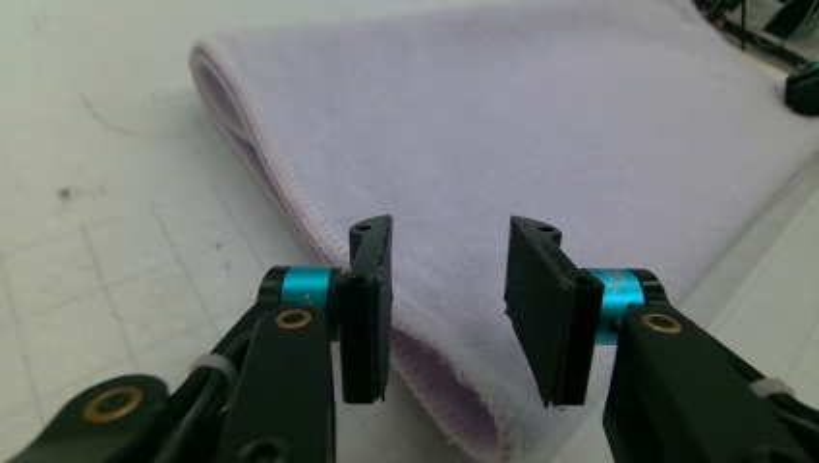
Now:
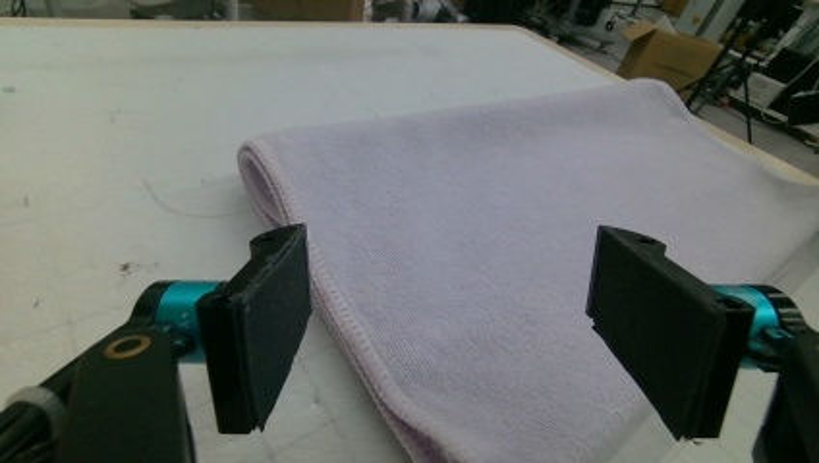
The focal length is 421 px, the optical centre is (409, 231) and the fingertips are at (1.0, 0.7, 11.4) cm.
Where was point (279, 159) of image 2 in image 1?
[238, 61]
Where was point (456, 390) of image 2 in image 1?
[451, 309]
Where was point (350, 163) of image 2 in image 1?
[322, 66]
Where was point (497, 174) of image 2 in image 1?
[491, 82]
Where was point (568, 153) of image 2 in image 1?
[568, 61]
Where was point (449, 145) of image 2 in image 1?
[435, 50]
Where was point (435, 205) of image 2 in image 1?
[423, 115]
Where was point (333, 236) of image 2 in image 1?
[305, 147]
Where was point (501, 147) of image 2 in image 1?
[493, 53]
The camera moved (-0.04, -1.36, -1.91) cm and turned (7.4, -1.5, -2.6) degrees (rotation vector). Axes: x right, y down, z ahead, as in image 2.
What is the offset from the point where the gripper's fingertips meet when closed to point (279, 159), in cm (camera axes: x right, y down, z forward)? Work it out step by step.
Match in image 1: (238, 61)
Lens distortion: small
Without the rotation = (238, 61) rotated by (-7.4, 1.5, 2.6) degrees = (264, 116)
Parallax in y = 116 − 159 = -43 px
Pixels from centre = 116 − 231 = -115 px
Depth = (focal length × move down − pixels from centre × move ahead) / parallax = (421 × (-1.36) − (-115) × (-1.91)) / (-43) = (-572.56 − 219.65) / (-43) = -792.21 / (-43) = 18.4 cm
Right of the camera = (x − centre x) × depth / focal length = (279 − 409) × 18.4 / 421 = -5.7 cm
Down from the camera = (y − centre y) × depth / focal length = (159 − 231) × 18.4 / 421 = -3.1 cm
From the fingertips = (right, down, depth) − fingertips = (-5.7, -3.1, 18.4) − (1.0, 0.7, 11.4) = (-6.7, -3.8, 7.0) cm
Between the fingers? no
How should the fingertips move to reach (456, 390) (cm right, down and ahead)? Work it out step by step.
Match in image 1: (451, 309)
Lens distortion: small, but the point shifts too little to triangulate reliably
Estimated depth ≈ 14.8 cm
Right of the camera = (x − centre x) × depth / focal length = (456 − 409) × 14.8 / 421 = 1.7 cm
Down from the camera = (y − centre y) × depth / focal length = (390 − 231) × 14.8 / 421 = 5.6 cm
From the fingertips = (right, down, depth) − fingertips = (1.7, 5.6, 14.8) − (1.0, 0.7, 11.4) = (0.7, 4.9, 3.4) cm
Between the fingers? no
